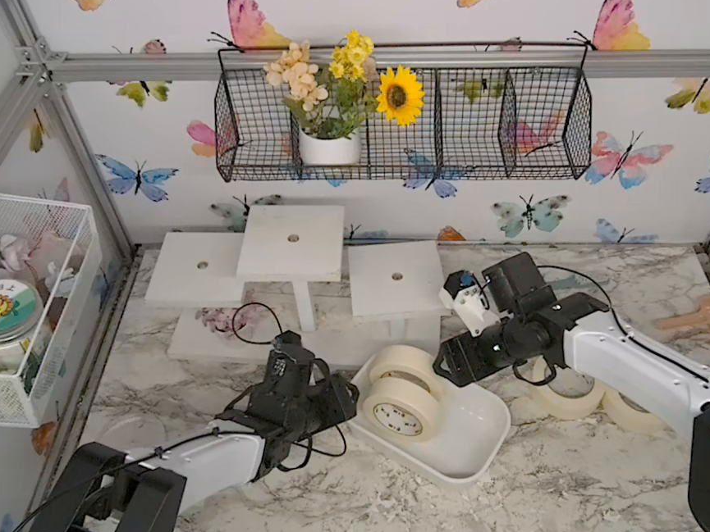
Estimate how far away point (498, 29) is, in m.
0.936
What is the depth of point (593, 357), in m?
0.633
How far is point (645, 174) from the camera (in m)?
1.148
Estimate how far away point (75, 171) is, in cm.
107.7
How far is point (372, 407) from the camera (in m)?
0.931
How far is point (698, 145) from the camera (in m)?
1.087
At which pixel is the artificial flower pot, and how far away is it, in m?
(330, 118), 0.947 m
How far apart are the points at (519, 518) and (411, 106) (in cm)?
60.2
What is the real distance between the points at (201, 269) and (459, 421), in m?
0.478
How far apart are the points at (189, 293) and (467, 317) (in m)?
0.433
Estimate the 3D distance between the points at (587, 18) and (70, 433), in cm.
105.5
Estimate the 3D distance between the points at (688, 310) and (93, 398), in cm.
105.6
